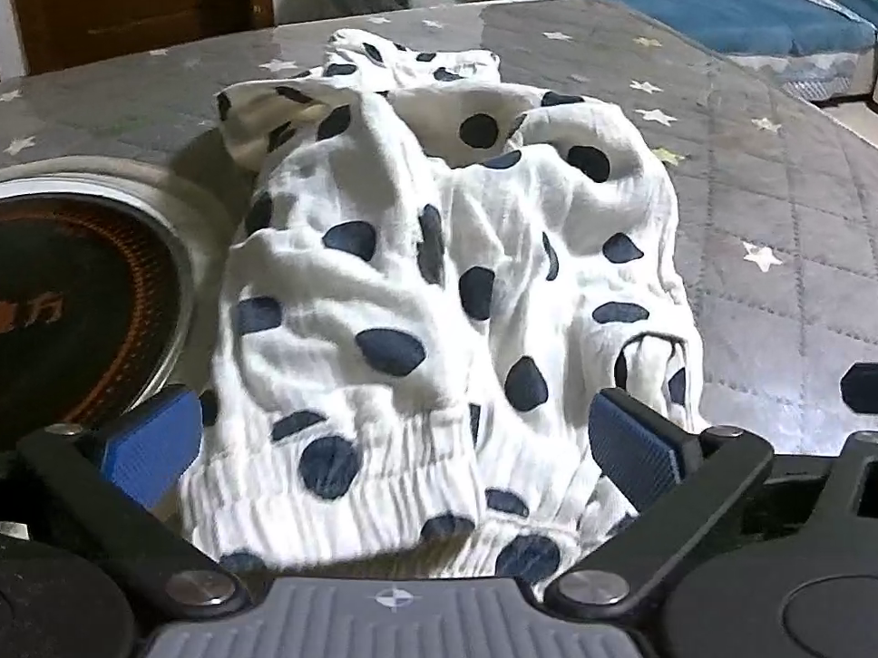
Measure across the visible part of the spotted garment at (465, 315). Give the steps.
Actual size ≈ 18.0 cm
Endpoints: (222, 292), (698, 338)
Size in pixels = √((698 - 222)² + (338 - 292)²) = 478 px
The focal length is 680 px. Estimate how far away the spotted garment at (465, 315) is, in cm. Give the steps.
Depth = focal length × actual size / size in pixels = 680 × 18.0 / 478 = 25.6 cm
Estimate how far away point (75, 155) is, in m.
0.410
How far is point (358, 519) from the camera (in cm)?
16.5
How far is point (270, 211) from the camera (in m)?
0.267
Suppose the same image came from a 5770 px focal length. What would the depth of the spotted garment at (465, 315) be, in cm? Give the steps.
Depth = focal length × actual size / size in pixels = 5770 × 18.0 / 478 = 217.3 cm
